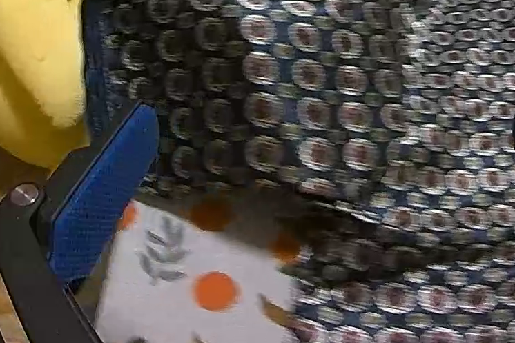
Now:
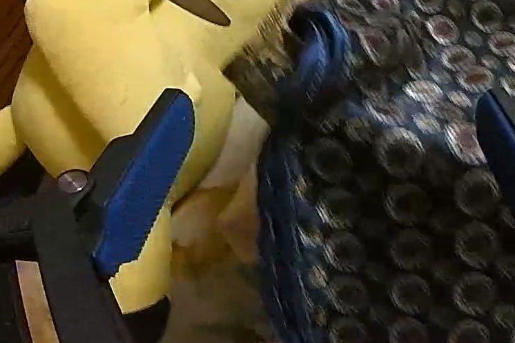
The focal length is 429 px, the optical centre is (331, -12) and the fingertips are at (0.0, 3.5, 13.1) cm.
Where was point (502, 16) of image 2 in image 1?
out of view
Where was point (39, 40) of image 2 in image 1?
out of view
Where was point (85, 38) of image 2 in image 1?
[15, 16]
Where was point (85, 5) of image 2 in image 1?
out of view
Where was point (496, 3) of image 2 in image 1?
out of view
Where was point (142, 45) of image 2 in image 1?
[59, 20]
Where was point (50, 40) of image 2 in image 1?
out of view
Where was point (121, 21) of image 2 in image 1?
[42, 3]
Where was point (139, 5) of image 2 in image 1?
out of view
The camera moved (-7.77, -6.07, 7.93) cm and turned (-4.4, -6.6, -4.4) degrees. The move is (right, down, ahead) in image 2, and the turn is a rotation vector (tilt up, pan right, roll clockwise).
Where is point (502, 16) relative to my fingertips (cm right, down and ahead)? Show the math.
In image 1: out of view, so can't triangulate
Depth by eye ~ 17.8 cm
Right of the camera ~ 7.5 cm
Down from the camera ~ 1.2 cm
From the fingertips = (right, down, depth) - fingertips = (7.5, 1.2, 17.8) - (0.0, 3.5, 13.1) = (7.5, -2.3, 4.7) cm
Between the fingers? no
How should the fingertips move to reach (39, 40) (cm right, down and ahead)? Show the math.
In image 1: out of view, so can't triangulate
Depth by eye ~ 27.3 cm
Right of the camera ~ -22.5 cm
Down from the camera ~ 4.0 cm
From the fingertips = (right, down, depth) - fingertips = (-22.5, 4.0, 27.3) - (0.0, 3.5, 13.1) = (-22.5, 0.5, 14.2) cm
Between the fingers? no
